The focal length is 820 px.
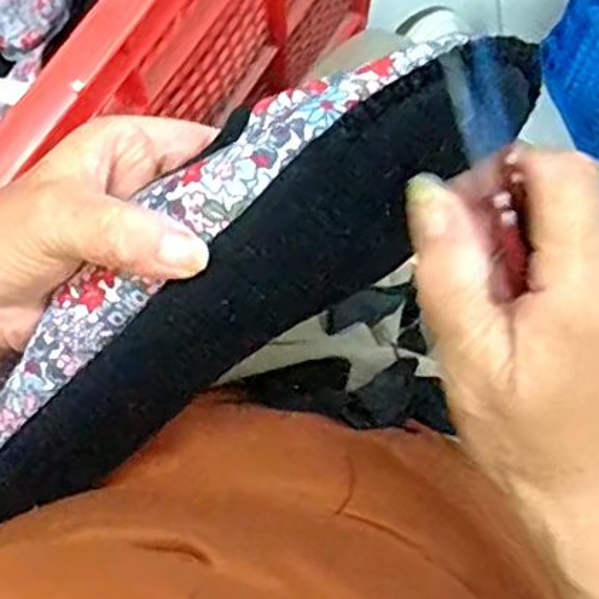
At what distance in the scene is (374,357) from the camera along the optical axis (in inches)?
19.70

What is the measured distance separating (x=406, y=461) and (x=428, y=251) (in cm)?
19.4

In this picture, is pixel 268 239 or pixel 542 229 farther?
pixel 268 239

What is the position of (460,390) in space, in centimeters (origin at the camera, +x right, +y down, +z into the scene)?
(4.8, 2.7, 24.4)

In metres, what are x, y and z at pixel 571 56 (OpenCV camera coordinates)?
(0.324, -0.290, 0.982)

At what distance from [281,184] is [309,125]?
0.77 inches

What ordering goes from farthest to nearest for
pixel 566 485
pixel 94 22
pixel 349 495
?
pixel 94 22, pixel 349 495, pixel 566 485

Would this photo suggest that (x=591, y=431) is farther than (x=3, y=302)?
No

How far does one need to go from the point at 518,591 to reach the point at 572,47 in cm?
78.5

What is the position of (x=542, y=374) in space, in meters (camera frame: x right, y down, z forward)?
(0.070, 0.022, 0.233)

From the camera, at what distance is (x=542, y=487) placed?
0.252m

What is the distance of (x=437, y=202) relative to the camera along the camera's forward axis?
225 mm

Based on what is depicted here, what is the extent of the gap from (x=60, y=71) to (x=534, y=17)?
869mm

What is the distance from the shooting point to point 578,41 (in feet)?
3.159

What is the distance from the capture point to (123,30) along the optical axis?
1.438 ft

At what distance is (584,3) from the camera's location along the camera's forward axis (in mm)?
920

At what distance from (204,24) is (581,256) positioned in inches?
15.45

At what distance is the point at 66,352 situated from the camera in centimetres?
28.6

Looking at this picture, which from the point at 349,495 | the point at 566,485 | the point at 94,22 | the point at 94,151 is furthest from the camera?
the point at 94,22

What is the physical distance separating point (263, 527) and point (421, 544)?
70mm

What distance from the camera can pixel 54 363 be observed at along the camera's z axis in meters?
0.288

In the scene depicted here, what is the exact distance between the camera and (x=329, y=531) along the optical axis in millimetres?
328
